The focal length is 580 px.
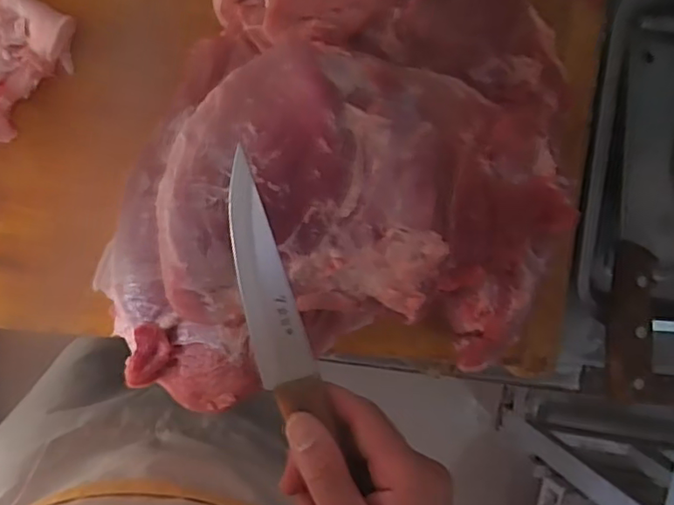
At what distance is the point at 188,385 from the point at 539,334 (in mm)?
301

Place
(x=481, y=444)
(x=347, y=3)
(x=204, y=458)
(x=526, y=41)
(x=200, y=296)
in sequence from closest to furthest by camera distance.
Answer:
(x=200, y=296)
(x=347, y=3)
(x=526, y=41)
(x=204, y=458)
(x=481, y=444)

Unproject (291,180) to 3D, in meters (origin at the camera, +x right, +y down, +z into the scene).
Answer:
(-0.030, -0.044, 0.350)

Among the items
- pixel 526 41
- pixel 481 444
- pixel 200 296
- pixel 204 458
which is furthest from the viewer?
pixel 481 444

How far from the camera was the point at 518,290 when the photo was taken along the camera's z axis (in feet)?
1.383

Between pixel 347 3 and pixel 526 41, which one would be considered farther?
pixel 526 41

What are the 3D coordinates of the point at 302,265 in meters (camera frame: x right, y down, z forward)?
(-0.024, 0.008, 0.365)

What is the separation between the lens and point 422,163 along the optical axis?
0.375m

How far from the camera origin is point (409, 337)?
498 mm

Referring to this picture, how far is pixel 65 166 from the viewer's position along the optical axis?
45.7 cm

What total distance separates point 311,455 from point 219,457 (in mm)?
257

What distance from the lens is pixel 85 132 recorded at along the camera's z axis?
0.455 m

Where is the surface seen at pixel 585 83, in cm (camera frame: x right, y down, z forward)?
(19.6, -13.7, 50.4)

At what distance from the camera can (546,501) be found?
58.15 inches

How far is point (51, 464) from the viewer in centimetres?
50.5

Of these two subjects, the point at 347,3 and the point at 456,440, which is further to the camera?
the point at 456,440

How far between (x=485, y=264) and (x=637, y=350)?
20.2 cm

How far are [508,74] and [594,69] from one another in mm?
103

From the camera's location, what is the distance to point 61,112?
0.448 metres

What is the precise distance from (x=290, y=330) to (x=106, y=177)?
0.787 ft

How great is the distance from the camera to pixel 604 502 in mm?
1206

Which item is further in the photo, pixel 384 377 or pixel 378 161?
pixel 384 377

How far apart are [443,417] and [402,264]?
1375mm
